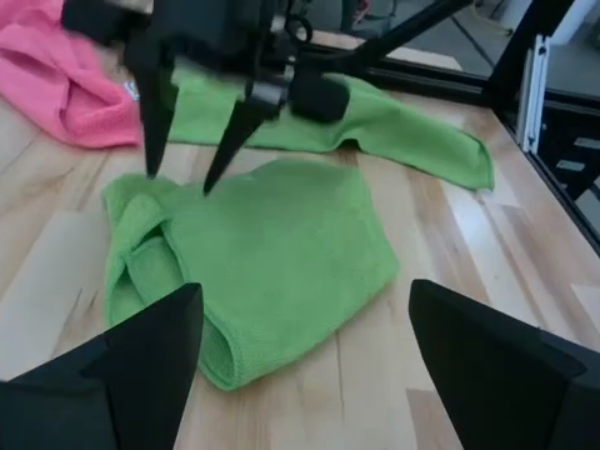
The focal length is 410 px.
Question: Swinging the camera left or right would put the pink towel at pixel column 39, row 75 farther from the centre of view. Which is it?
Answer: Right.

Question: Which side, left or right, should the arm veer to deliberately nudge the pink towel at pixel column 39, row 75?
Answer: Left.

